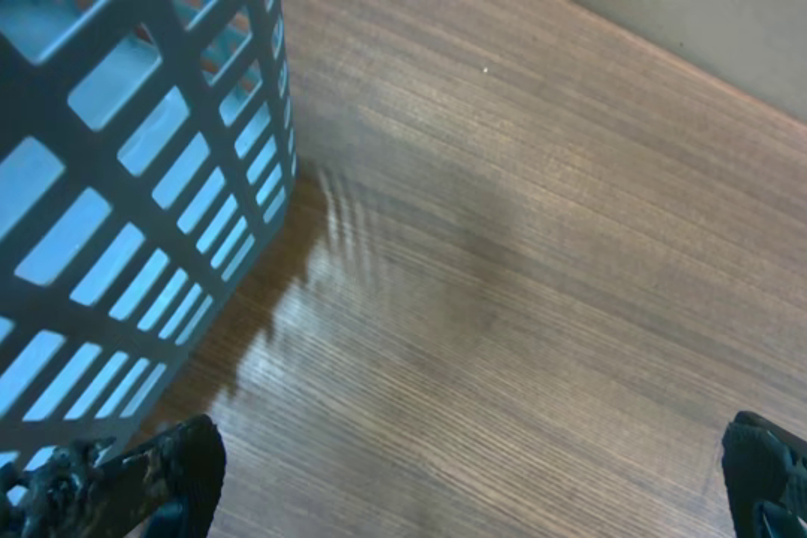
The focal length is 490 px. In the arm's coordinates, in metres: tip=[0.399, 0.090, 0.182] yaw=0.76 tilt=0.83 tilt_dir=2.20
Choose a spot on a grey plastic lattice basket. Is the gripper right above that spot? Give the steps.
Grey plastic lattice basket: pixel (148, 157)
Spot straight below the gripper: (422, 451)
Error right in the image ≈ -0.094 m
Error up in the image ≈ 0.080 m
Image right, in the arm's axes = (cos(yaw), sin(yaw)) = (cos(0.76), sin(0.76)) = (0.725, 0.689)
Image up, in the arm's axes = (-sin(yaw), cos(yaw)) = (-0.689, 0.725)
Move = error right × image right + error up × image up = -0.094 × (0.725, 0.689) + 0.080 × (-0.689, 0.725) = (-0.123, -0.007) m
Goal = tip + move = (0.399, 0.090) + (-0.123, -0.007) = (0.276, 0.083) m
Distance to move = √((-0.123)² + (-0.007)²) = 0.123 m
Lined up (within 0.02 m)? 0.123 ≥ 0.02, so no
